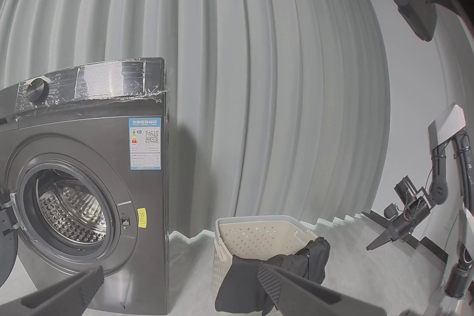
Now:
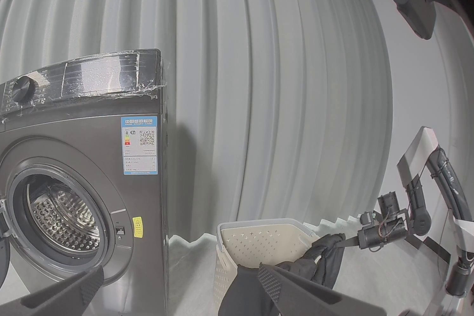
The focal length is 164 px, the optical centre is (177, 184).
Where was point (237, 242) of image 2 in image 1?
[235, 237]
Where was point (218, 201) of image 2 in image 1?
[216, 199]
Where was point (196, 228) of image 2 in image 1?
[195, 223]
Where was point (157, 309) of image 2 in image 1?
[158, 300]
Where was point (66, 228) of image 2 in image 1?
[71, 223]
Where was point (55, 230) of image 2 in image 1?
[60, 225]
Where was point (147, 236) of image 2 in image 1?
[150, 226]
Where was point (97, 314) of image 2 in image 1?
[100, 306]
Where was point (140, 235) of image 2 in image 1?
[143, 225]
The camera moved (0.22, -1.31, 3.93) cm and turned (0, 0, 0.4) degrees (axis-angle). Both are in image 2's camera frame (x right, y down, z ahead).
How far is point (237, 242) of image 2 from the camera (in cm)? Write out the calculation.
Match in image 1: (235, 237)
Lens distortion: small
Without the rotation = (235, 237) rotated by (0, 0, -0.4) degrees = (235, 237)
Parallax in y = 237 − 242 = -5 px, too small to triangulate
Depth by eye ≈ 65.4 cm
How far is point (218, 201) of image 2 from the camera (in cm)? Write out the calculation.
Match in image 1: (216, 199)
Lens distortion: small
Without the rotation = (216, 199) rotated by (0, 0, -0.4) degrees = (216, 199)
Parallax in x = 216 − 218 = -2 px, too small to triangulate
Depth by eye ≈ 101.8 cm
